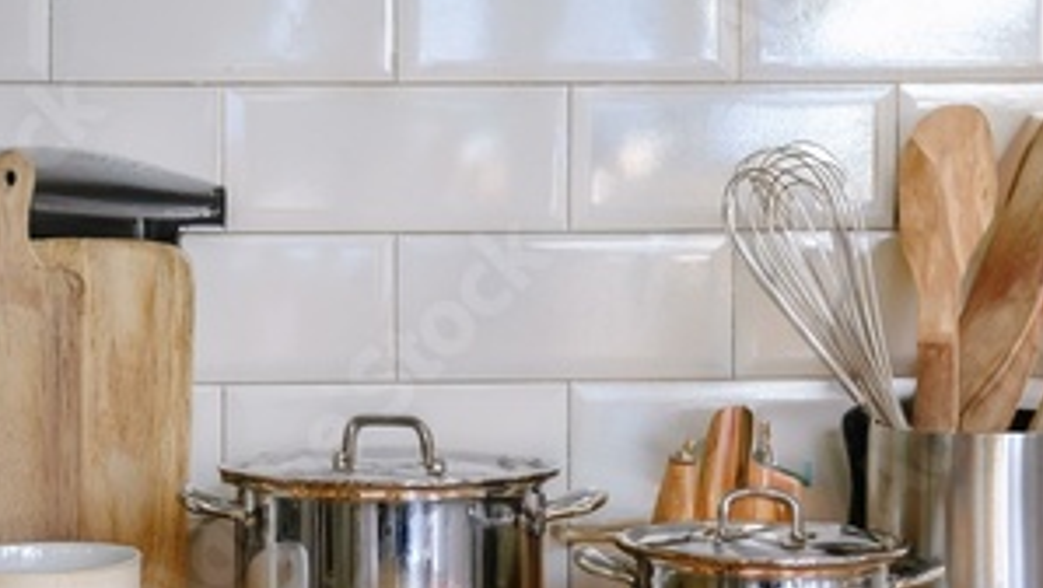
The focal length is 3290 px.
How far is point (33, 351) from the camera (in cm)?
222.1
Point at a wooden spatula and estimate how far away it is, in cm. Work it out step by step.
Position in the image: (943, 243)
Edges: (932, 428), (953, 106)
Apparent span = sqrt((953 - 932)**2 + (428 - 106)**2) = 323 px
Real span ~ 22.1 cm
Distance = focal length * real span / apparent span = 3290 * 22.1 / 323 = 225.1 cm
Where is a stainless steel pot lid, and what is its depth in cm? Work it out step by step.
Position in the image: (386, 470)
Edges: (222, 470), (554, 467)
Apparent span = sqrt((554 - 222)**2 + (470 - 467)**2) = 332 px
Real span ~ 21.0 cm
Distance = focal length * real span / apparent span = 3290 * 21.0 / 332 = 208.1 cm
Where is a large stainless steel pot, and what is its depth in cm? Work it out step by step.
Position in the image: (390, 565)
Edges: (236, 565), (603, 502)
Apparent span = sqrt((603 - 236)**2 + (565 - 502)**2) = 372 px
Real span ~ 23.4 cm
Distance = focal length * real span / apparent span = 3290 * 23.4 / 372 = 207.0 cm
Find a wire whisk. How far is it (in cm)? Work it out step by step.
Position in the image: (813, 264)
Edges: (761, 152), (894, 428)
Apparent span = sqrt((894 - 761)**2 + (428 - 152)**2) = 306 px
Real span ~ 21.3 cm
Distance = focal length * real span / apparent span = 3290 * 21.3 / 306 = 229.0 cm
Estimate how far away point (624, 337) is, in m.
2.289
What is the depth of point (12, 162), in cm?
221.1
